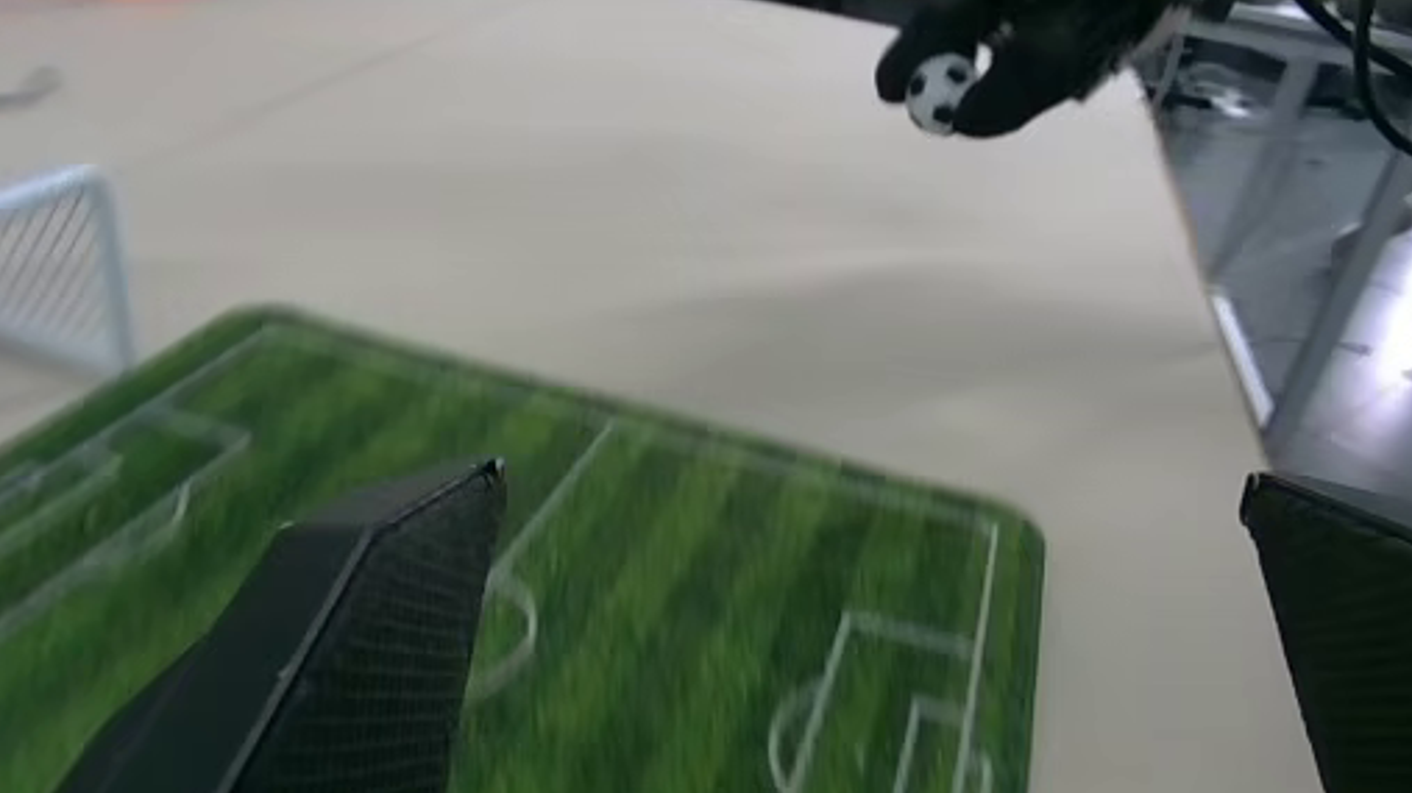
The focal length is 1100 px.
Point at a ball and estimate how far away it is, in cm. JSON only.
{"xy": [942, 82], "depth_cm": 37.9}
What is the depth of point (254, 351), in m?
0.300
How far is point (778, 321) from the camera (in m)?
0.374
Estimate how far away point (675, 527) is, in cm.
26.5
